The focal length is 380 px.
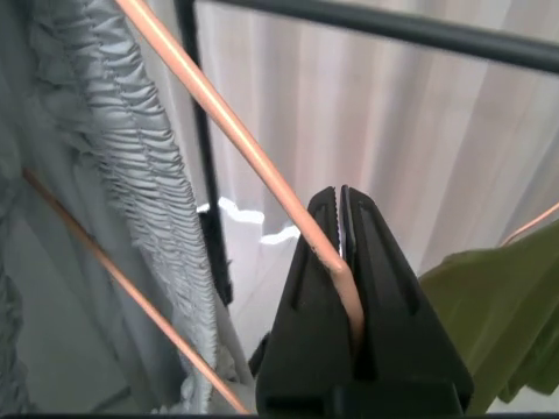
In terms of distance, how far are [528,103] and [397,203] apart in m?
0.490

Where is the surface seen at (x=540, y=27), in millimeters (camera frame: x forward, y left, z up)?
(766, -566, 395)

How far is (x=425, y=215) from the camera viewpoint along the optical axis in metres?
1.209

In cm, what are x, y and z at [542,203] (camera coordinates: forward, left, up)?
(96.7, -71.4, 1.8)

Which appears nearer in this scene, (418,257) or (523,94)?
(523,94)

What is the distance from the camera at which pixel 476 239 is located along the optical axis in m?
1.156

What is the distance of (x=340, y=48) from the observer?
1.022 metres

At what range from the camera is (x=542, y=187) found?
949 mm

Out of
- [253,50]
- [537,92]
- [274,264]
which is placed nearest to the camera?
[537,92]

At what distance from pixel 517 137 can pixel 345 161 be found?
51.1cm

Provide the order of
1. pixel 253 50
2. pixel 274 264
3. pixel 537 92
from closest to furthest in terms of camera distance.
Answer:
1. pixel 537 92
2. pixel 253 50
3. pixel 274 264

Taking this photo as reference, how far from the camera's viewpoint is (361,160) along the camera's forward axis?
1.209 meters

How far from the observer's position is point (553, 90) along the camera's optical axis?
0.825 metres

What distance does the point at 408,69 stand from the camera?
3.173 ft

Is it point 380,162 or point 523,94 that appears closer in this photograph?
point 523,94

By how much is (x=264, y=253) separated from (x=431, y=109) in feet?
2.845

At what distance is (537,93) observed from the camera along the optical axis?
0.848 metres

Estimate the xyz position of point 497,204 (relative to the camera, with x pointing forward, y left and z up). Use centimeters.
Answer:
(104.9, -63.5, 1.6)

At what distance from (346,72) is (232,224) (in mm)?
855

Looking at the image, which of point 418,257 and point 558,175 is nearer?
point 558,175

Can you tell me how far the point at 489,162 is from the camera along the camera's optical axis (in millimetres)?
996

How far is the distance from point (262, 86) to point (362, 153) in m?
0.384

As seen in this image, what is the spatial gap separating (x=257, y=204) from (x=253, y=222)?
0.405 ft
